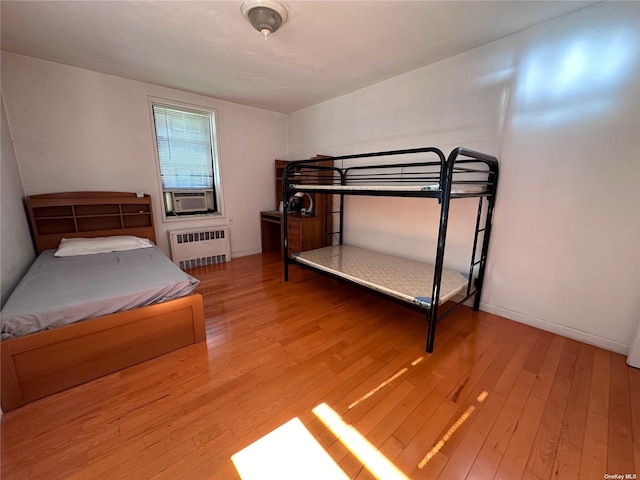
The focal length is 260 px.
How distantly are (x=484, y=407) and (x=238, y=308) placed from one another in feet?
6.89

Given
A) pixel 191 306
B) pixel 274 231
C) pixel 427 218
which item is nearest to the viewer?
pixel 191 306

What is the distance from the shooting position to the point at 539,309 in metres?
2.24

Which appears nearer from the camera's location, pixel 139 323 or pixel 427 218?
pixel 139 323

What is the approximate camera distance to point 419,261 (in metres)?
2.95

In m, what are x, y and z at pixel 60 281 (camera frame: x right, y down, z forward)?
(-1.92, 0.31, 1.89)

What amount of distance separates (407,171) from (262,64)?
1929 millimetres

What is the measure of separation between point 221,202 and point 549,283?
4124 millimetres

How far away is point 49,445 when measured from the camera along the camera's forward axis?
48.2 inches

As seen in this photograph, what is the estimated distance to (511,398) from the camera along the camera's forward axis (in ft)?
4.99

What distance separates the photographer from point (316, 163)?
12.6 ft

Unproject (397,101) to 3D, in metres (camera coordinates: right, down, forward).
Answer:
(0.90, -1.60, 2.96)

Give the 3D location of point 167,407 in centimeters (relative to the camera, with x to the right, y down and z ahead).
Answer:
(-86, 95, 144)

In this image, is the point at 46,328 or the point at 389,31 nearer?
the point at 46,328

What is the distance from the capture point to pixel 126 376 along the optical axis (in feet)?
5.49

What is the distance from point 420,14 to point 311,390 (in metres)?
2.70

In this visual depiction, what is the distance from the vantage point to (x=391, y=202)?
316 cm

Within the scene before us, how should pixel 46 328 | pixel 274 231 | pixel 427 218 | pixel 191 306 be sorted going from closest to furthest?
pixel 46 328 < pixel 191 306 < pixel 427 218 < pixel 274 231

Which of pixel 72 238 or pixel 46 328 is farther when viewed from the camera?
pixel 72 238

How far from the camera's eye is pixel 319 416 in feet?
4.57

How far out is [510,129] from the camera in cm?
223

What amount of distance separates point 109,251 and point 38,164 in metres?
1.22

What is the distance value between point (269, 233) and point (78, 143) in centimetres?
272
